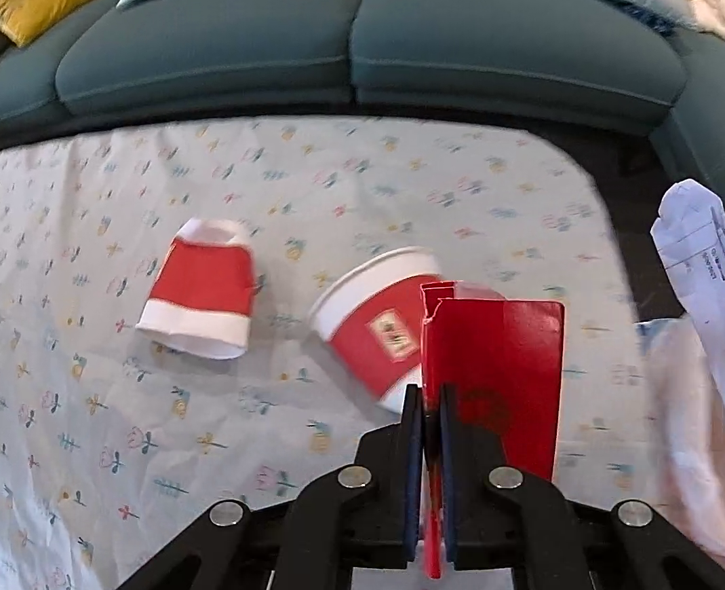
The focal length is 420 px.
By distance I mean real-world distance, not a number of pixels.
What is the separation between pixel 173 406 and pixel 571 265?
303mm

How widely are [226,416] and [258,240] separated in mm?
133

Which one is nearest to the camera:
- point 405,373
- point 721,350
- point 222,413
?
point 721,350

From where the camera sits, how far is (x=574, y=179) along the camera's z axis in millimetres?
336

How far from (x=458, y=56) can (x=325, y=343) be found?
61.7 cm

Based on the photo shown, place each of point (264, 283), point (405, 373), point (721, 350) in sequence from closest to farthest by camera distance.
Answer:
point (721, 350) → point (405, 373) → point (264, 283)

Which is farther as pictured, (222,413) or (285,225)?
(285,225)

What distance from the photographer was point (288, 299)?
28.4 cm

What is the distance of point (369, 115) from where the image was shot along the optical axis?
84.6cm

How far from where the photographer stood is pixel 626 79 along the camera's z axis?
61.8 cm

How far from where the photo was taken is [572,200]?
322 mm

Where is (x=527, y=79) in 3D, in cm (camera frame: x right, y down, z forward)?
(29.4, -40.6, 66.2)

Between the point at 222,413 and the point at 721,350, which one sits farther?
the point at 222,413

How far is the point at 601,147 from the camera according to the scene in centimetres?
96.0

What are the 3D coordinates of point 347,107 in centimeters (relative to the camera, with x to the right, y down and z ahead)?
(-4.2, -39.5, 82.8)

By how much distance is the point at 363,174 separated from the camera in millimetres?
339

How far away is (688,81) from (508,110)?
417 mm

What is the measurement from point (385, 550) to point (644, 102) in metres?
0.926

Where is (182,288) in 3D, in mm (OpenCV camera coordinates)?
(-116, -4, 252)

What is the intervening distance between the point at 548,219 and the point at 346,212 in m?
0.163

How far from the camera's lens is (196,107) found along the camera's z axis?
761 mm

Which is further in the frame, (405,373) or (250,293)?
(250,293)

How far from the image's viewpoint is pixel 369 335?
0.765ft
